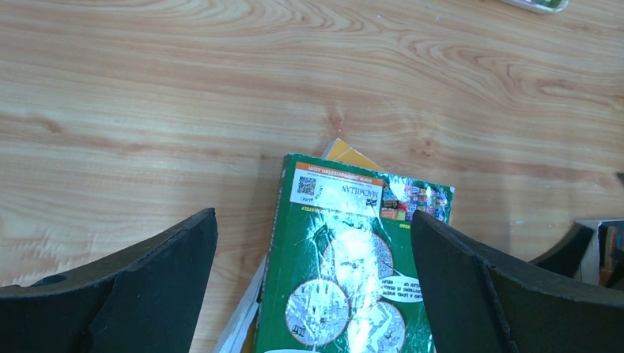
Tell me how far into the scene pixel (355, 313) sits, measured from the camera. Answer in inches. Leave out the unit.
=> 9.3
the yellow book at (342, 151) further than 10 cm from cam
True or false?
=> True.
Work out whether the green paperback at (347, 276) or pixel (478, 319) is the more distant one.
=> green paperback at (347, 276)
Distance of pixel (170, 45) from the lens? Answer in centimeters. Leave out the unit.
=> 26.6
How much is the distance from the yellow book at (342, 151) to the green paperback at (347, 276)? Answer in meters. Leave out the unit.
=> 0.097
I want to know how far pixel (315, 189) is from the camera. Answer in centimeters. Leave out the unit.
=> 23.9
